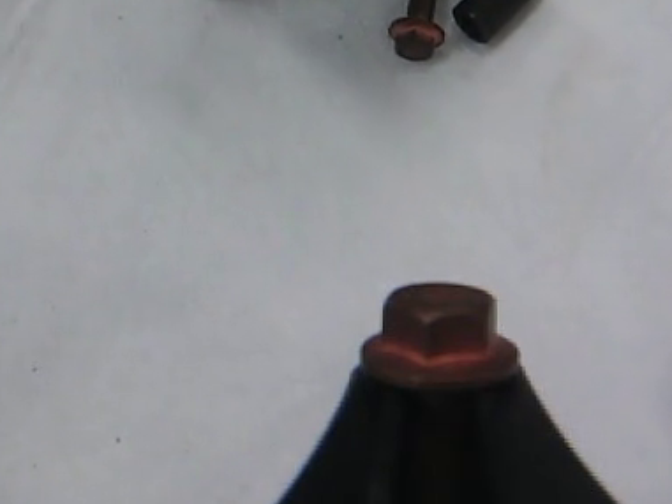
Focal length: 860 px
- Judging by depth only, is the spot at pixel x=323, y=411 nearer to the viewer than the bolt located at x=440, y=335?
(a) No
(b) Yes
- a
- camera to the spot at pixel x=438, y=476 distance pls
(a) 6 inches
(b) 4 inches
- b
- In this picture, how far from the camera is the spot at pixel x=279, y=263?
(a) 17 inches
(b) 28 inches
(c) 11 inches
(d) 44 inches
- c
